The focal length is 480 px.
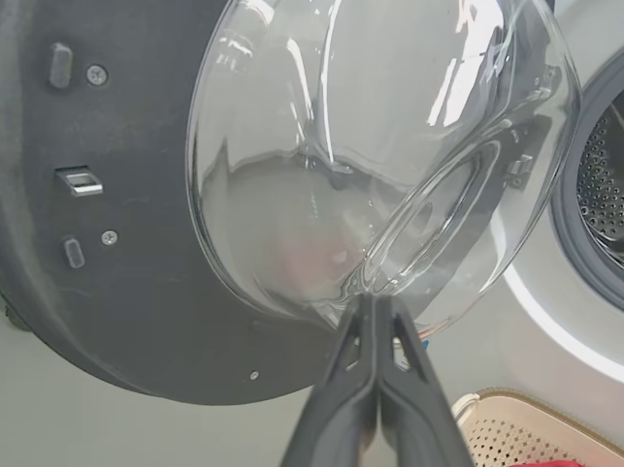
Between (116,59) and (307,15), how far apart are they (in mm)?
83

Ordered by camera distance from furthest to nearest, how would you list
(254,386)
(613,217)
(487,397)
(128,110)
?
(613,217) > (487,397) > (254,386) > (128,110)

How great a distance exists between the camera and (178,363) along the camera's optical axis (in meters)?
0.28

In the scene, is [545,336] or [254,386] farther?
[545,336]

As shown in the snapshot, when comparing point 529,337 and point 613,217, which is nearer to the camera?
point 529,337

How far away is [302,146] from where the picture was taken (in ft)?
0.76

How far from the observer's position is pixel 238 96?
22.0 cm

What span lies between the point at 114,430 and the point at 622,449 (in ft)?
2.03

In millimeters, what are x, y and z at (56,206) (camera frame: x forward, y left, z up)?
(198, 98, 10)

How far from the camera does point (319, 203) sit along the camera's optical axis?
0.25 m

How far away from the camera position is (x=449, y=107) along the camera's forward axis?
25.2cm

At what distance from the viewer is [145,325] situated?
9.97 inches

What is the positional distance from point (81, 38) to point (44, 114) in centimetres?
3.0

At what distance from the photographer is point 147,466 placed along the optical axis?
22.49 inches

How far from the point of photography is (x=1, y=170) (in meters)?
0.18

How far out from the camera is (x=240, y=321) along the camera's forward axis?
0.996 ft

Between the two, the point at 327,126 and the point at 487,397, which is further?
the point at 487,397

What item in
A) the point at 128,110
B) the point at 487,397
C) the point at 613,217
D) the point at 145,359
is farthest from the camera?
the point at 613,217

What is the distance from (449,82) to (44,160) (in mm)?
190

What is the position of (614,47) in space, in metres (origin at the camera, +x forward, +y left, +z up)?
(0.433, -0.294, 0.181)

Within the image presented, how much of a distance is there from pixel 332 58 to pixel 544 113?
162mm

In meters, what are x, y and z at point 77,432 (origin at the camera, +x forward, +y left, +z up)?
(0.598, 0.282, -0.244)

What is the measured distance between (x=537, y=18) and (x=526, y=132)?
6.7 cm
